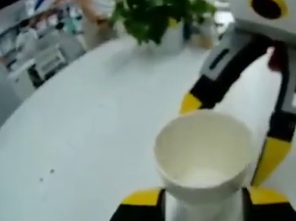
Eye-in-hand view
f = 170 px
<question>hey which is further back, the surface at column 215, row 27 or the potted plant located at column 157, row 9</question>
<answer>The surface at column 215, row 27</answer>
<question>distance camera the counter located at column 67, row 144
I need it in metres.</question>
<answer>~0.348 m</answer>
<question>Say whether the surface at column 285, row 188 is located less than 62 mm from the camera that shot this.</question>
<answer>No</answer>
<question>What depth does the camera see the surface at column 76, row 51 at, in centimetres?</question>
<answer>~213.9 cm</answer>
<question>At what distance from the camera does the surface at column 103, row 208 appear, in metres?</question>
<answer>~0.212 m</answer>
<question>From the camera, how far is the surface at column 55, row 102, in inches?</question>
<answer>~21.8 in</answer>
